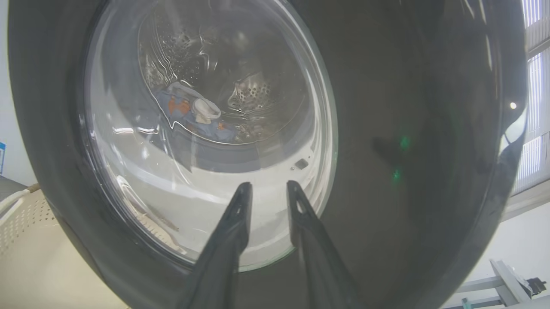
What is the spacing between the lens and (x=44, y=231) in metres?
0.40

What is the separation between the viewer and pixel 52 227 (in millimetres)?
407

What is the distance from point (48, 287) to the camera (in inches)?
14.24

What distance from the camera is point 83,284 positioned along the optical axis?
15.92 inches

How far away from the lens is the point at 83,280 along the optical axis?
408mm

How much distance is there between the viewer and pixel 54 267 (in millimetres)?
385

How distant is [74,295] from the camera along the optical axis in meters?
0.38
